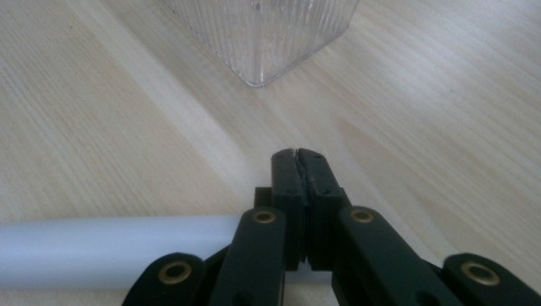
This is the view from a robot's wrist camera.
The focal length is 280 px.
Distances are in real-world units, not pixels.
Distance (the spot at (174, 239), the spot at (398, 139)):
11.7cm
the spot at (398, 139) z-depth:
14.3cm
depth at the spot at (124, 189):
12.5cm
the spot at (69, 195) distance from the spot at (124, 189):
2.4cm
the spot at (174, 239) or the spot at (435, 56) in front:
the spot at (174, 239)
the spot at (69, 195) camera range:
12.2cm
